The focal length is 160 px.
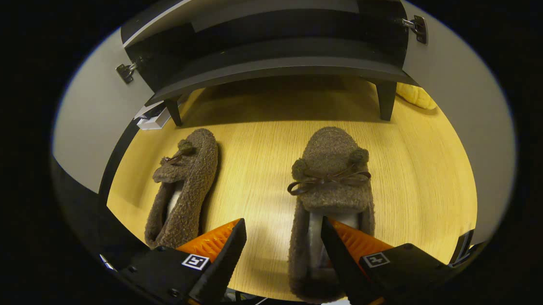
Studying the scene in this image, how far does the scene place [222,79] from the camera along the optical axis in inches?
7.58

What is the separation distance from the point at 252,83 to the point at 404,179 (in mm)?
419

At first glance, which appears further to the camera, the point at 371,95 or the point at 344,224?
the point at 371,95

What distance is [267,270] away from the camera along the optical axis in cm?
14.7

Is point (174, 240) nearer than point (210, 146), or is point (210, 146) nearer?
point (174, 240)

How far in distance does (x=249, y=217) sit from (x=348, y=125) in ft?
0.765

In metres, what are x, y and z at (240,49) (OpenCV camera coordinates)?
(-0.074, -0.264, 0.268)

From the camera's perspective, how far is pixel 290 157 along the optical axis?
0.235 meters

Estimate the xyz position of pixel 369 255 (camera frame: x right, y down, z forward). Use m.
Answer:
(0.058, 0.071, 0.058)

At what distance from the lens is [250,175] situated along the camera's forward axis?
23.2 centimetres

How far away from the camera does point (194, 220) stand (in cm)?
16.8

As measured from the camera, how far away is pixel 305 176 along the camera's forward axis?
135 mm

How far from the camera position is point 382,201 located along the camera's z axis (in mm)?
163

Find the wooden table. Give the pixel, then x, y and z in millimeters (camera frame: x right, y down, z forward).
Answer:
(262, 141), at (-15, -22, 263)

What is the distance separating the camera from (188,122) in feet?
1.136

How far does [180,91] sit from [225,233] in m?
0.253

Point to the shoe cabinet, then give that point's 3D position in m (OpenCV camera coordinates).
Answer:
[272, 63], at (-0.001, -0.140, 0.180)

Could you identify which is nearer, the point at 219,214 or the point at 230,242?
the point at 230,242

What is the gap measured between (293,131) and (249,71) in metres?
0.135
